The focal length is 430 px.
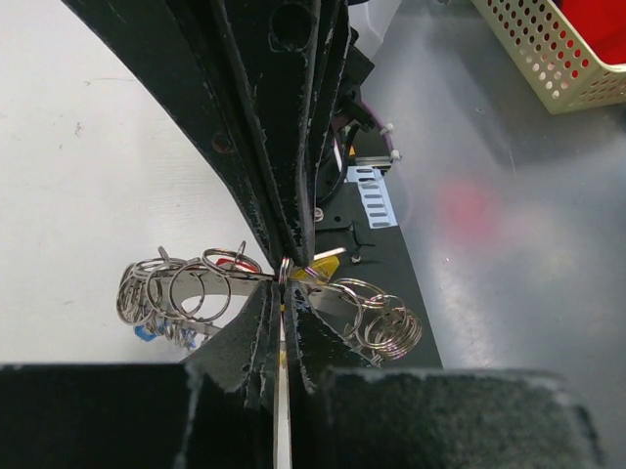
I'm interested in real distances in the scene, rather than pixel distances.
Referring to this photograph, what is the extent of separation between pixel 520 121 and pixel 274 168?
514mm

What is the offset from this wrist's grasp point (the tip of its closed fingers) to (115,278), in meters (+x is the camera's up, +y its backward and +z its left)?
(-0.017, -0.190, 0.151)

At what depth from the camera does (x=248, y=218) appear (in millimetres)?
121

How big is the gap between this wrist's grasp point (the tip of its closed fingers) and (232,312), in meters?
0.209

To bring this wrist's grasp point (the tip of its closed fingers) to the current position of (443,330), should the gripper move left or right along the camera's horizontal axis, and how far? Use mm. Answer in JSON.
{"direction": "right", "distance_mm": 126}

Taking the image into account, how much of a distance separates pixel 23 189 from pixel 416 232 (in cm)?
36.2

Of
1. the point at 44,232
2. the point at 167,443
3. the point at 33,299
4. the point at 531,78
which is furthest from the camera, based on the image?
the point at 531,78

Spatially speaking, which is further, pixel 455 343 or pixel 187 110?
pixel 455 343

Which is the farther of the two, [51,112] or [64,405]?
[51,112]

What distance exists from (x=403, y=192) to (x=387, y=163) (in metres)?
0.035

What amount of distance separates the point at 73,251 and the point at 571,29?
1.842 ft

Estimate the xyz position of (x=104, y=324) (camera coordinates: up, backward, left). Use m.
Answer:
(-0.071, -0.321, 0.164)

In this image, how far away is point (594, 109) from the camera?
1.864 feet

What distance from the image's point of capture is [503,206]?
46.1 cm

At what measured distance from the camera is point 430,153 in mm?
474

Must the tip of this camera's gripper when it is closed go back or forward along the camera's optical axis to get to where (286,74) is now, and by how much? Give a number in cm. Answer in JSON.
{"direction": "back", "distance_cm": 6.5}

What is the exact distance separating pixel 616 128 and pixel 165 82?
639 millimetres

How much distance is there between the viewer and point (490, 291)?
0.411m

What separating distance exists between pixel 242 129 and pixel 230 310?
27.0 cm

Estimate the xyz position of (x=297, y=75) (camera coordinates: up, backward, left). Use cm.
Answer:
(3.1, -8.4, 0.3)

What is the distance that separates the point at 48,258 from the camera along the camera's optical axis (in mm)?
334

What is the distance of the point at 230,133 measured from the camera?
96 mm

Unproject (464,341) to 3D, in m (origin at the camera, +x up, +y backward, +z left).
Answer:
(-0.095, -0.382, -0.133)

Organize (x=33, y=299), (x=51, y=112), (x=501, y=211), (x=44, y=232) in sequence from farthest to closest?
1. (x=501, y=211)
2. (x=51, y=112)
3. (x=44, y=232)
4. (x=33, y=299)

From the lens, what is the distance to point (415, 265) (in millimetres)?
406

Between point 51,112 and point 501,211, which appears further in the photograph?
point 501,211

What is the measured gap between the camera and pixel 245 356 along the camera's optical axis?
8.1cm
